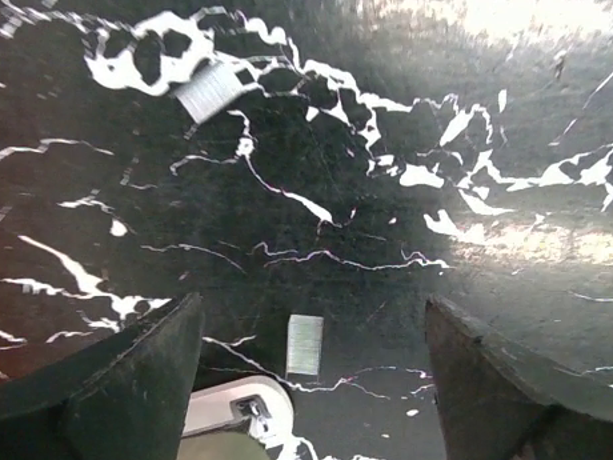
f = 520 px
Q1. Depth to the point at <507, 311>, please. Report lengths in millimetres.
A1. 187 mm

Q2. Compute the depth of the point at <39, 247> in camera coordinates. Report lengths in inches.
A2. 7.9 in

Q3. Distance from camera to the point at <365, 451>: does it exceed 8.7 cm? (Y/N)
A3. Y

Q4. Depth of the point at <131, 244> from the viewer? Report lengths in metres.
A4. 0.195 m

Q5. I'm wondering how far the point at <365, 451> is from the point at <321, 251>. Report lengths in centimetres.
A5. 8.7 cm

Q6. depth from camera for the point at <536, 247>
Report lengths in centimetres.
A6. 17.9 cm

